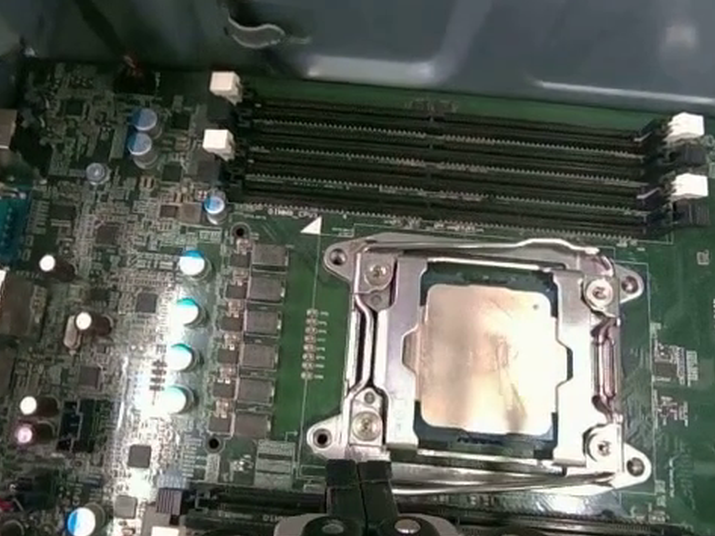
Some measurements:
farther target (the cover seen at <605, 343>, the spot at pixel <316, 535>): The cover seen at <605, 343>
the board seen at <115, 268> to the cover seen at <605, 343> straight line: 153mm
the board seen at <115, 268> z-depth: 186mm
distance the spot at pixel <67, 459> to the cpu seen at <484, 358>: 127mm
the cpu seen at <484, 358> distance from viewpoint: 181mm
viewer distance to the spot at pixel <479, 56>: 192mm
